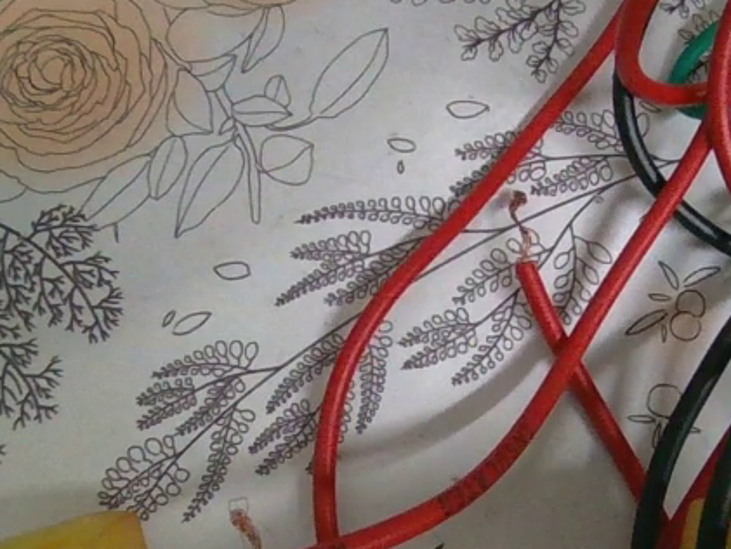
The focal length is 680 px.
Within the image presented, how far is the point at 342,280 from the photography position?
108 millimetres

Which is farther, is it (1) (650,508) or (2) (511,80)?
(2) (511,80)

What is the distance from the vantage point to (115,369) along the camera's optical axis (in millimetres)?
103

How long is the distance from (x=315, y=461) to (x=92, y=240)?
4.9 cm

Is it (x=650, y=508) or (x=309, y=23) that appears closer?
(x=650, y=508)

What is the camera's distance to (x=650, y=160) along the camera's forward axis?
11.0 cm

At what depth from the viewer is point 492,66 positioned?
0.386ft

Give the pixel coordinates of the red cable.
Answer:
(410, 520)

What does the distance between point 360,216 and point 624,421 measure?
5.3 cm

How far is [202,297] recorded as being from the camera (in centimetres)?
10.6

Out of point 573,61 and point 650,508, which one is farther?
point 573,61

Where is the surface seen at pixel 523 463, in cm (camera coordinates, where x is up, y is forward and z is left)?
(-2.9, 10.1, -2.4)

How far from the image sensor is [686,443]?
0.334ft

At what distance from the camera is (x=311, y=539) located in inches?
3.85

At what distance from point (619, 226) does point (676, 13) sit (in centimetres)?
4.4

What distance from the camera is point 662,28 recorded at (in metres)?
0.12

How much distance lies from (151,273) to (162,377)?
0.65 inches

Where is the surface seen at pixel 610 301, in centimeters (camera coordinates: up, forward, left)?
(-0.4, 10.4, -3.8)
